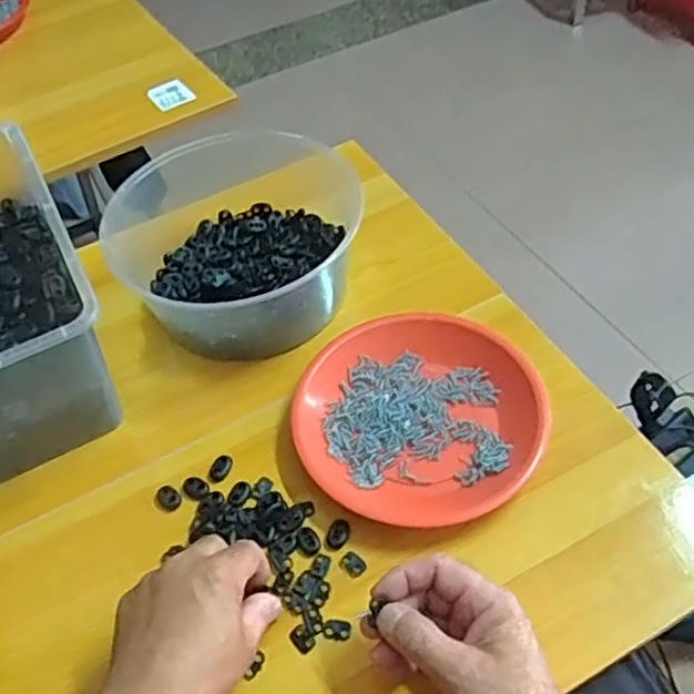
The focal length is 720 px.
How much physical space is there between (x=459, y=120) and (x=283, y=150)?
4.119 ft

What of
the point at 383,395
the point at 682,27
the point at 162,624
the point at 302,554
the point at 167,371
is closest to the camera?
the point at 162,624

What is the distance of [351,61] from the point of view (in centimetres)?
180.5

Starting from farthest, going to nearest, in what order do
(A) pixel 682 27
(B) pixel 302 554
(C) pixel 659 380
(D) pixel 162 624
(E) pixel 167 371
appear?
(A) pixel 682 27 > (C) pixel 659 380 > (E) pixel 167 371 > (B) pixel 302 554 > (D) pixel 162 624

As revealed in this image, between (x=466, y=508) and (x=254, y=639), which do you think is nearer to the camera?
(x=254, y=639)

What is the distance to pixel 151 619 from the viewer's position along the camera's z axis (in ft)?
1.345

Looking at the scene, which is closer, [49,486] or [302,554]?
[302,554]

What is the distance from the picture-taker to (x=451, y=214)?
174.0cm

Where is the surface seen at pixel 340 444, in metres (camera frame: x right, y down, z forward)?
(-0.005, 0.077, 0.568)

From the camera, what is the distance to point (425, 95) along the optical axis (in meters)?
1.792

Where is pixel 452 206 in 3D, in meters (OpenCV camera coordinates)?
(0.255, -0.338, 1.722)

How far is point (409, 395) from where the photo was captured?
589 mm

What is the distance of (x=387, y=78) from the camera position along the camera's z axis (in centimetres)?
178.3

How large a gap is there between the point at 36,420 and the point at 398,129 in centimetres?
146.9

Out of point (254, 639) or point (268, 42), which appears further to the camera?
point (268, 42)

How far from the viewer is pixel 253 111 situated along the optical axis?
1.925m

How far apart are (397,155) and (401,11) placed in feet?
2.040

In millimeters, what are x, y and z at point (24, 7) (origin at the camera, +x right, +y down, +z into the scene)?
(-535, -565, 1189)

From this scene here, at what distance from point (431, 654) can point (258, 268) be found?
0.376m

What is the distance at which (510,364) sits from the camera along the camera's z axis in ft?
1.917

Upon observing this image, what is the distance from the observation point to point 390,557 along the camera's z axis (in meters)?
0.516

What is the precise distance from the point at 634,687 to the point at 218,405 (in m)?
0.407

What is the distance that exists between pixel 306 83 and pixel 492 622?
171.2 centimetres
